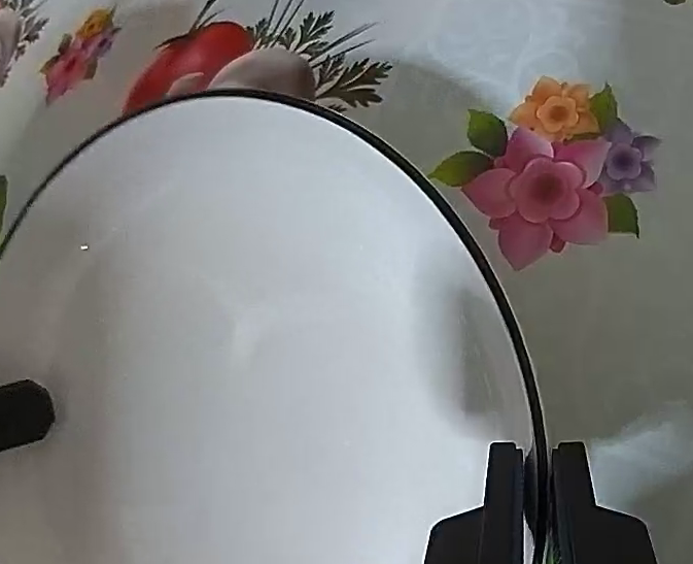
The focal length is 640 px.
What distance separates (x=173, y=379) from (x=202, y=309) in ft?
0.08

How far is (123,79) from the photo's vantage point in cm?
26.1

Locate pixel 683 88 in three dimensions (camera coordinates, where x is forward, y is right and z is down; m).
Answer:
(0.154, 0.092, -0.056)

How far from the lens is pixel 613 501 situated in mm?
132

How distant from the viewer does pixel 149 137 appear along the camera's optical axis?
164 mm

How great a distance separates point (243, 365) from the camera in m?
0.17

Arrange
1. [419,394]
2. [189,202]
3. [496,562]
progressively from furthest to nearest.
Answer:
[189,202] > [419,394] > [496,562]

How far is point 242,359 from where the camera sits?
176mm

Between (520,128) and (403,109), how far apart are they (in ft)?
0.12

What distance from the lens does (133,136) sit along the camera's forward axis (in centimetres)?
16.5

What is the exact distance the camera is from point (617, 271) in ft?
0.48

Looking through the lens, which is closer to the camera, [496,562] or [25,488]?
[496,562]

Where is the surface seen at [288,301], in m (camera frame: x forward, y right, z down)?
(0.169, -0.015, 0.005)

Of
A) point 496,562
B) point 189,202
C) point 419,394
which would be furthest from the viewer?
point 189,202

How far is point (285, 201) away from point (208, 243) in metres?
0.03

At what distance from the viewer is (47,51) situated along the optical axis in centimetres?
30.7

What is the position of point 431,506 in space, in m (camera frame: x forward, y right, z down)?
(0.142, 0.018, 0.053)

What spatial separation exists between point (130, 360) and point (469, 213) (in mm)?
111

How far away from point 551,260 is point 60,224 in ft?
0.47

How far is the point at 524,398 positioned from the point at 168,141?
11.2 cm

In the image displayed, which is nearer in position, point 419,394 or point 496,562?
point 496,562

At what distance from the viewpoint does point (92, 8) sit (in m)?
0.30

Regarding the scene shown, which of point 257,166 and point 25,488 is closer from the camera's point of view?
point 257,166
